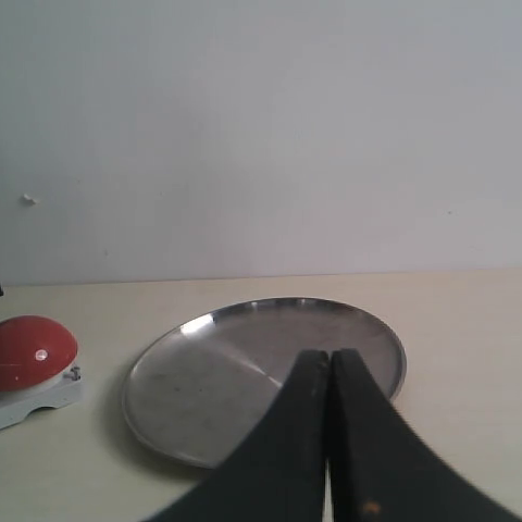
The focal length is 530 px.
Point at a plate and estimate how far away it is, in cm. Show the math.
Position in the image: (253, 371)
Endpoints: (127, 422), (384, 323)
Size in pixels = √((384 - 127)² + (422 - 323)²) = 275 px
True size ≈ 24.8 cm
Distance = focal length · true size / size in pixels = 530 · 24.8 / 275 = 47.8 cm
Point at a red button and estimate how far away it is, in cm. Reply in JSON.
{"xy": [24, 364], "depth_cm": 44.8}
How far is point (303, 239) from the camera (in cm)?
68.6
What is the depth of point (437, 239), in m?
0.680
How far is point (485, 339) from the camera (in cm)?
53.2
